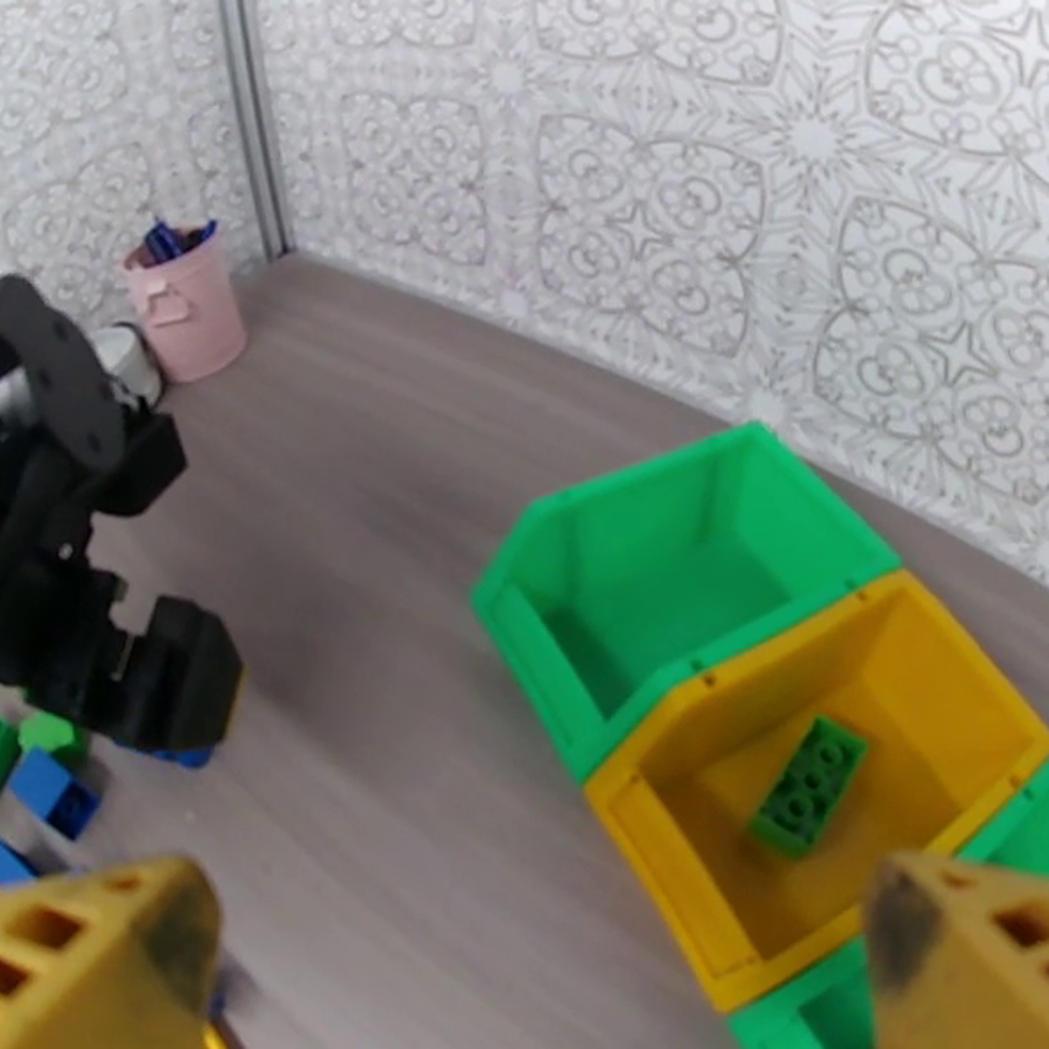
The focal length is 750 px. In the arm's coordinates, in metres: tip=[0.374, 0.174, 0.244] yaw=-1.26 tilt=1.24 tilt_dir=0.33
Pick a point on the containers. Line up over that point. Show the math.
Containers: pixel (892, 642)
Spot straight below the gripper: (572, 1045)
Gap right in the picture ≈ 0.163 m
Gap up in the picture ≈ 0.174 m
Picture right, in the arm's axes = (cos(yaw), sin(yaw)) = (cos(-1.26), sin(-1.26)) = (0.306, -0.952)
Picture up, in the arm's axes = (-sin(yaw), cos(yaw)) = (0.952, 0.306)
Move = gap right × picture right + gap up × picture up = 0.163 × (0.306, -0.952) + 0.174 × (0.952, 0.306) = (0.216, -0.102) m
Goal = tip + move = (0.374, 0.174) + (0.216, -0.102) = (0.590, 0.072) m
Length of the move = √(0.216² + (-0.102)²) = 0.239 m
Lined up to begin with (within 0.02 m)? 0.239 ≥ 0.02, so no
